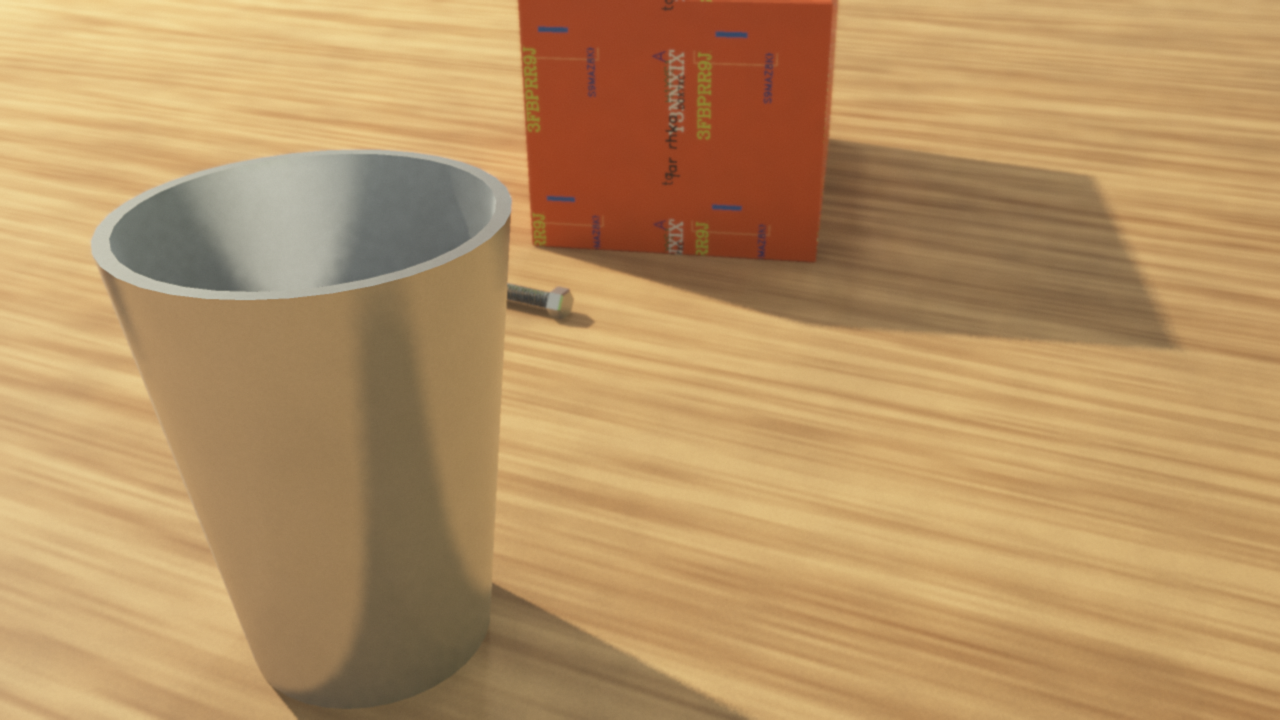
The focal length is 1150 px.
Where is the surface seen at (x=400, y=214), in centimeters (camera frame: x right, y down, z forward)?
(-5.1, -3.1, 24.5)

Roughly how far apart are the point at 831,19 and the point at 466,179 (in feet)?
0.662

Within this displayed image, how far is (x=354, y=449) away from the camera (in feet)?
0.653

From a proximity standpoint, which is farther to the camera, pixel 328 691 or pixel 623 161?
pixel 623 161

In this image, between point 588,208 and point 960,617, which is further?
point 588,208

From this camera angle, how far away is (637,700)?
23.7 centimetres

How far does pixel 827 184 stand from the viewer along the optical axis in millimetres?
508

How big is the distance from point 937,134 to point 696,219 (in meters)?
0.196

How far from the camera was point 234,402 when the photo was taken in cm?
19.2

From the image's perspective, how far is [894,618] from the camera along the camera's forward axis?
25.8 cm

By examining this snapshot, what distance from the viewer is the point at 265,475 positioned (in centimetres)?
20.0

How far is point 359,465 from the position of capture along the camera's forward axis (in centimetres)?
20.1

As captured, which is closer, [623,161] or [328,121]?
[623,161]

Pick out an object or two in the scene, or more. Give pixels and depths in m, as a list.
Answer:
- cup [330, 400]: 0.192 m

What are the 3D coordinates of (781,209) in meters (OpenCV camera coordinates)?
(0.052, -0.056, 0.424)

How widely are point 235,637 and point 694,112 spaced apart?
244 mm

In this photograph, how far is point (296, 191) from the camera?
0.243 metres

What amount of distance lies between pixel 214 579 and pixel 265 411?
0.100 m
